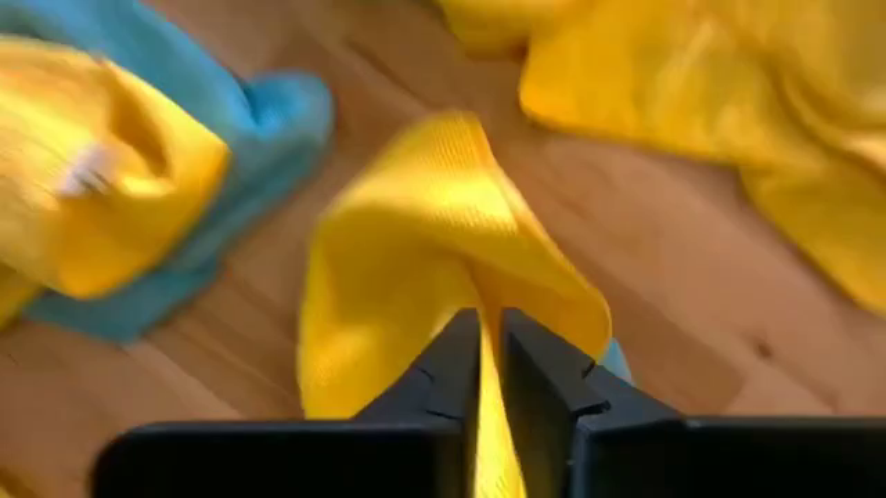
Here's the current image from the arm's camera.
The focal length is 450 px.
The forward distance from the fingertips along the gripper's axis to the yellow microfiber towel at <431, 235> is 73 mm.
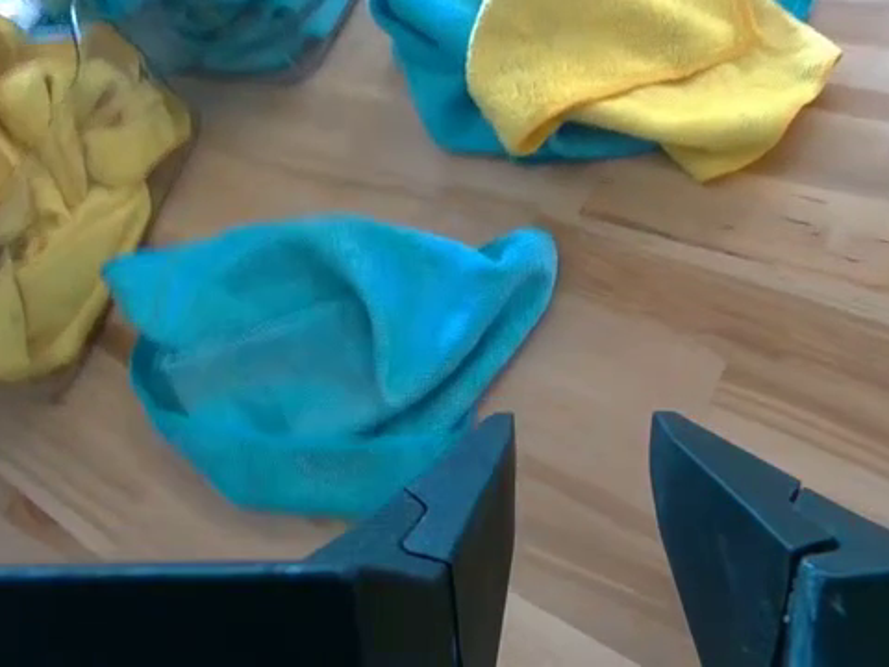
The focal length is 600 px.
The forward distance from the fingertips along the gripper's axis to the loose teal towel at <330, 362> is 179 mm.
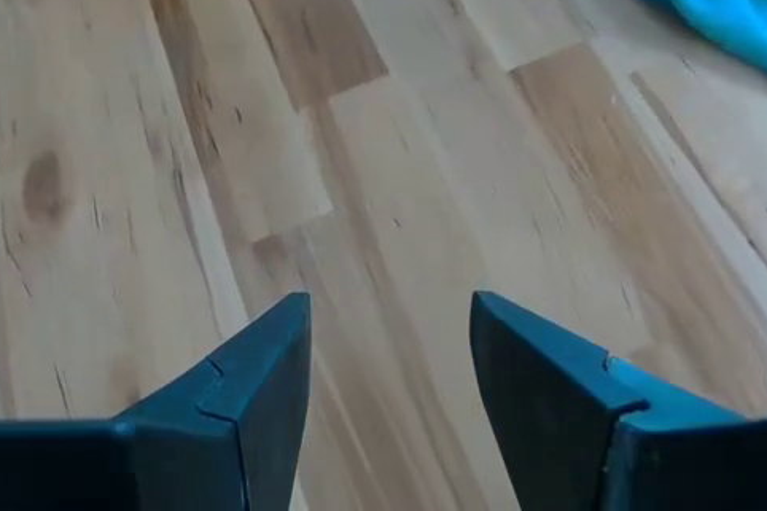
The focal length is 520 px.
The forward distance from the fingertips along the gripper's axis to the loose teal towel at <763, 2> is 131 mm.
